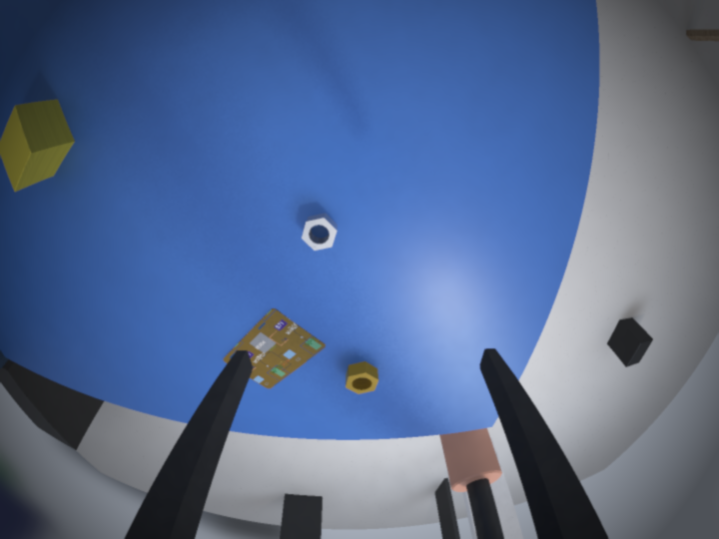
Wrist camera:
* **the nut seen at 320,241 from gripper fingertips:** 9.6 centimeters.
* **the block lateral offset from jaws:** Left: 23.4 centimeters.
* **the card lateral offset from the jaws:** Left: 7.2 centimeters.
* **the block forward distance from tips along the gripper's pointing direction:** 6.6 centimeters.
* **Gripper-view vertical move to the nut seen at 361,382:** Down.
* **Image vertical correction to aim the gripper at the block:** Up.
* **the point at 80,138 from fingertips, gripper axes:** Left: 22.0 centimeters, then up: 10.8 centimeters, then forward: 8.6 centimeters.
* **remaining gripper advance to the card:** 9.7 centimeters.
